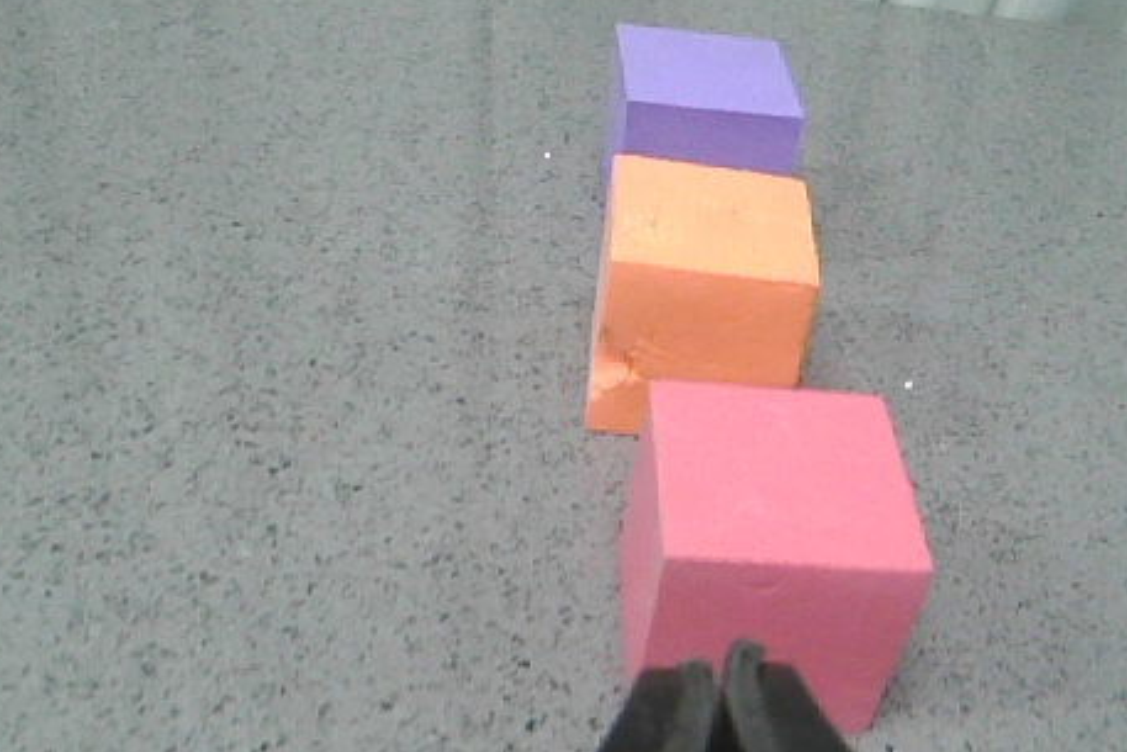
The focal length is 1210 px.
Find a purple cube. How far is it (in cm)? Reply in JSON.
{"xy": [699, 99], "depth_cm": 40.6}
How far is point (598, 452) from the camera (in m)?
0.358
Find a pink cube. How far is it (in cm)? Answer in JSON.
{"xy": [775, 533], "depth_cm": 25.8}
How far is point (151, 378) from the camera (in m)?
0.350
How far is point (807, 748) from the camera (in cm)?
9.9
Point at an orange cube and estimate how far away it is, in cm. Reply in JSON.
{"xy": [708, 279], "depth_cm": 32.7}
